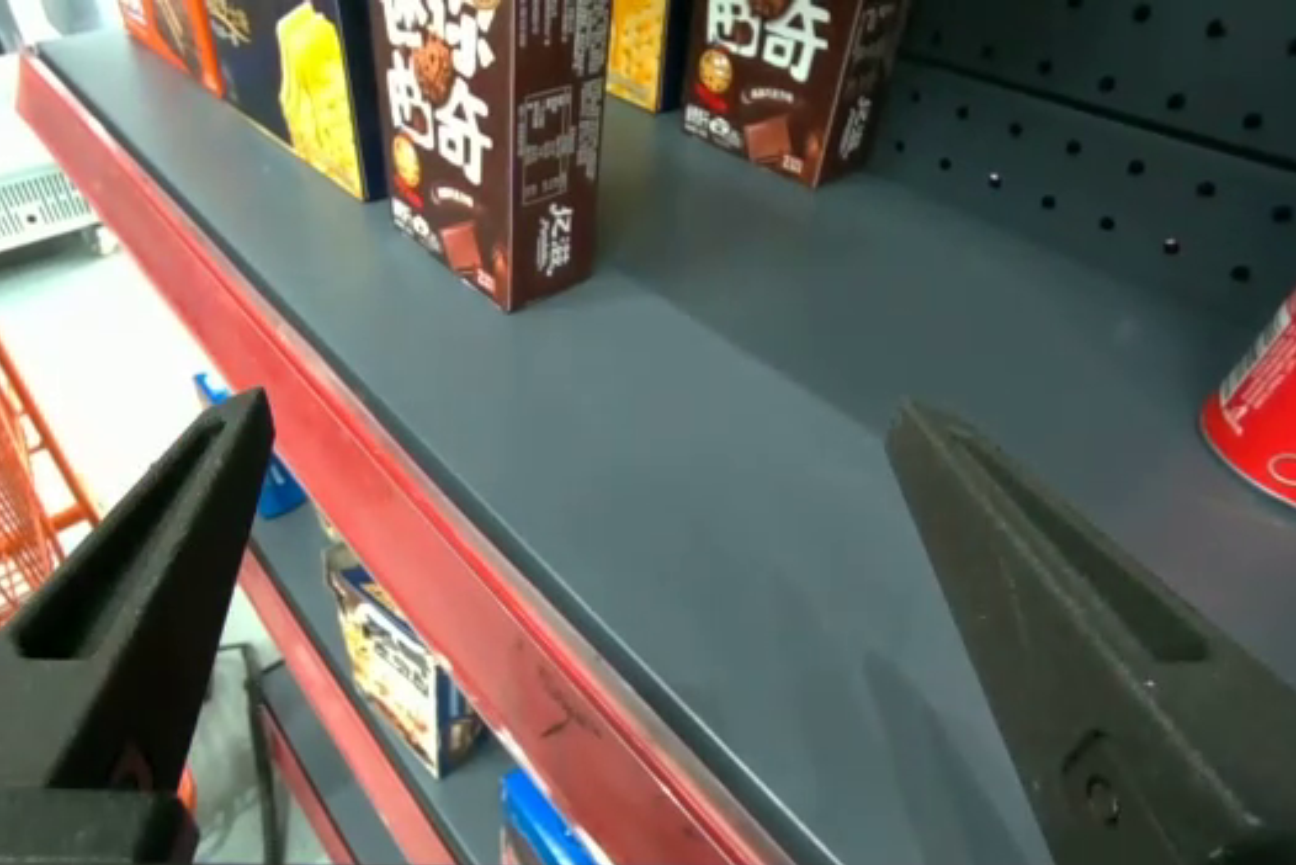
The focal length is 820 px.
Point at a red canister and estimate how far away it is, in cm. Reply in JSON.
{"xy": [1262, 407], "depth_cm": 26.5}
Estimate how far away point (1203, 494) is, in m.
0.27
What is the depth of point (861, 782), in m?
0.21
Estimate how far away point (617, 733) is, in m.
0.22
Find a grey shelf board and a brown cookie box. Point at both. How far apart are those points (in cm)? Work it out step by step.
Grey shelf board: at (644, 422), depth ~ 29.4 cm
Brown cookie box: at (792, 57), depth ~ 40.5 cm
Difference in the image plane ~ 20.6 cm
Depth difference = 40.5 - 29.4 = 11.1 cm
Total distance = sqrt(difference in the image plane**2 + depth difference**2) = sqrt(20.6**2 + 11.1**2) = 23.4 cm
